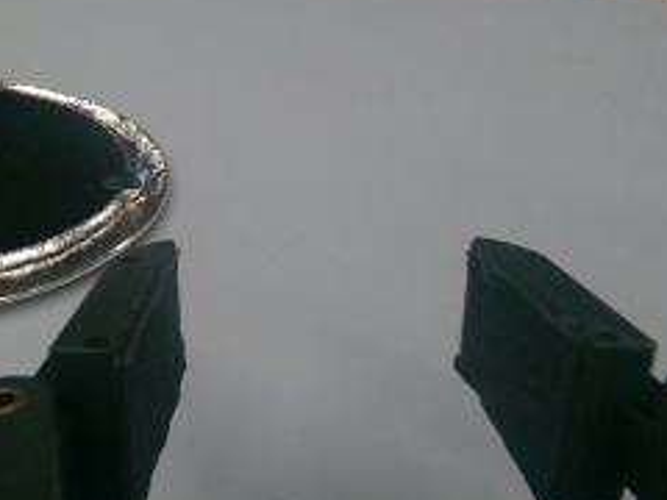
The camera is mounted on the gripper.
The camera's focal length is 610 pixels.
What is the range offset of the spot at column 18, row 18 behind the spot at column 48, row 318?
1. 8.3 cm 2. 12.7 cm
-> 2
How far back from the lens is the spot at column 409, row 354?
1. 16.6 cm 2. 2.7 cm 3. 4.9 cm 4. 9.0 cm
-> 1
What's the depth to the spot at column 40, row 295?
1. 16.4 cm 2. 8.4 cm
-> 1
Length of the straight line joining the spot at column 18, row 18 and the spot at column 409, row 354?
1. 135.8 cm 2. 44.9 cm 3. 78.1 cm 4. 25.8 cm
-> 4
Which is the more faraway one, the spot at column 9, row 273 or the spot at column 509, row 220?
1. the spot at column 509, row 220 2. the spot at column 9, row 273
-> 1
